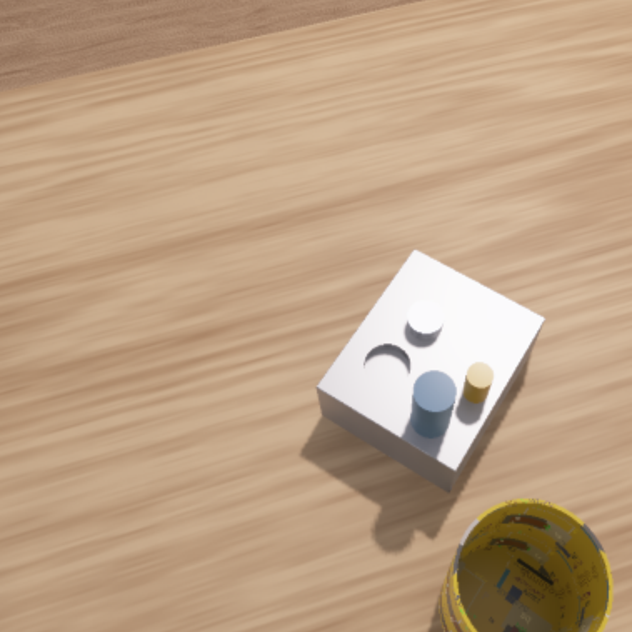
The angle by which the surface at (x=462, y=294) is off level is 0°.
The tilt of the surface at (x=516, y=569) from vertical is 90°.
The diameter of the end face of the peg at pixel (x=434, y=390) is 0.02 meters.
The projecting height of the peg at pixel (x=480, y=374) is 0.02 meters.
